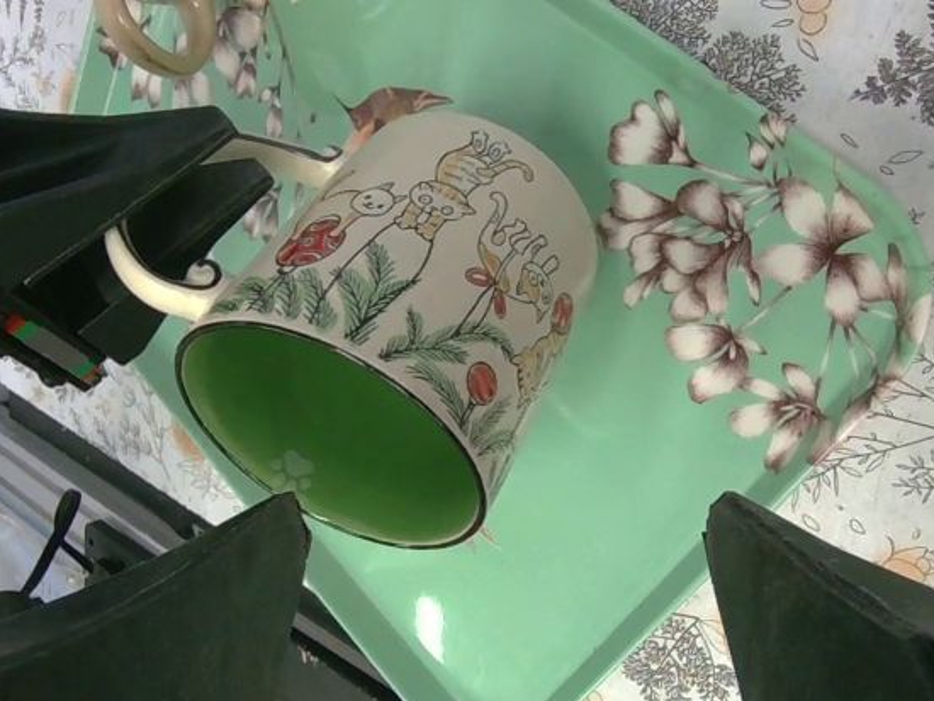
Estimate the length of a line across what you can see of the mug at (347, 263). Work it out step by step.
Physical span ≈ 12.8 cm
Edges: (251, 476), (415, 114)
Apparent span = √((415 - 251)² + (476 - 114)²) = 397 px
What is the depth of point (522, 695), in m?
0.35
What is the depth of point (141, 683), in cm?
8.4
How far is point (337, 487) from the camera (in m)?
0.24
